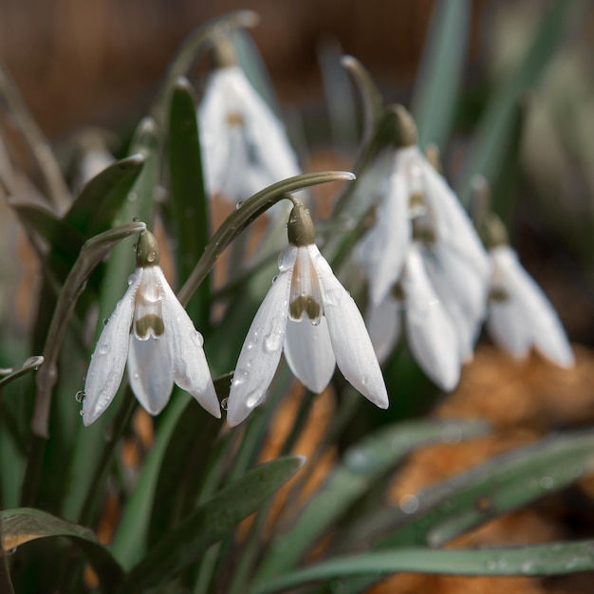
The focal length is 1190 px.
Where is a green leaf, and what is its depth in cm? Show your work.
Pixel: (189, 195)
Opposite edges: (181, 78), (200, 328)
Size in pixels = √((200 − 181)² + (328 − 78)²) = 251 px
Physical size ≈ 4.1 cm
Distance = focal length × physical size / size in pixels = 1190 × 4.1 / 251 = 19.4 cm
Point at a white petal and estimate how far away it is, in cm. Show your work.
Pixel: (349, 335)
Opposite edges: (313, 246), (380, 407)
Size in pixels = √((380 − 313)² + (407 − 246)²) = 174 px
Physical size ≈ 2.3 cm
Distance = focal length × physical size / size in pixels = 1190 × 2.3 / 174 = 15.7 cm
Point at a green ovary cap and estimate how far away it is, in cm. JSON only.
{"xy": [300, 227], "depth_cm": 15.7}
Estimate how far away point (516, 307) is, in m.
0.21
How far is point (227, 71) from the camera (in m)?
0.21
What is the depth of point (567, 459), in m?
0.21
